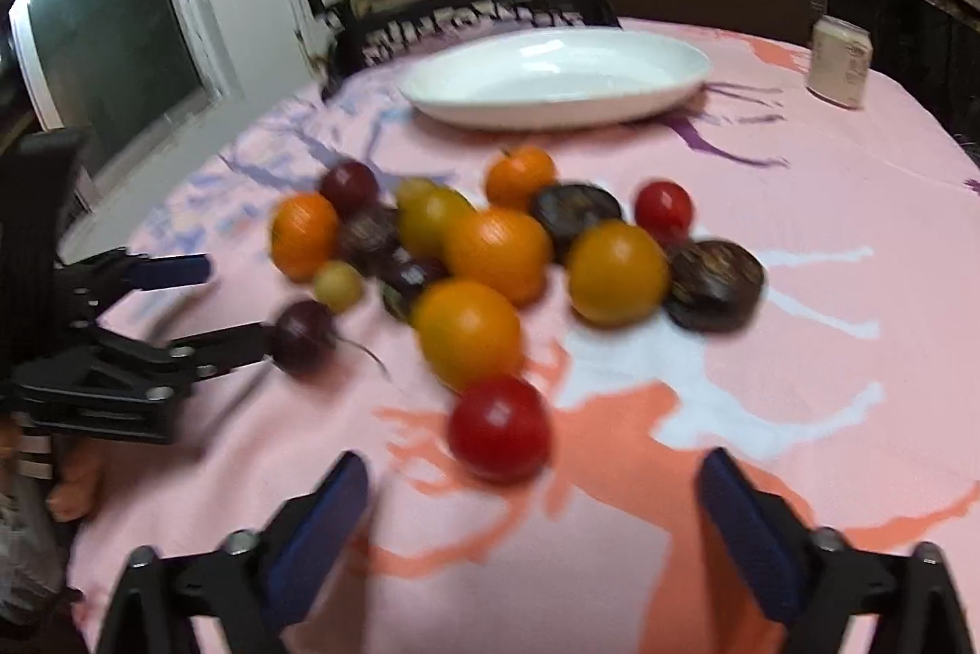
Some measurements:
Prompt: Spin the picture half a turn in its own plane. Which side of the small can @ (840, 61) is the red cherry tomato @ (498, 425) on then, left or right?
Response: right

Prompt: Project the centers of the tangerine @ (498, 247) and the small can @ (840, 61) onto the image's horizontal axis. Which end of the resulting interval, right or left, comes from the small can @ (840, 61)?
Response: right

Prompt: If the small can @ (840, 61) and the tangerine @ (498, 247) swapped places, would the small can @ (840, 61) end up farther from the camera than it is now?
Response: no

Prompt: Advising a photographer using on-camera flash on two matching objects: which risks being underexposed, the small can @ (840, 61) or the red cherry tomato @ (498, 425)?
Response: the small can

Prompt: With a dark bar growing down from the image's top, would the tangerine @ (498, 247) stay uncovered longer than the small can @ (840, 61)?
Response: yes

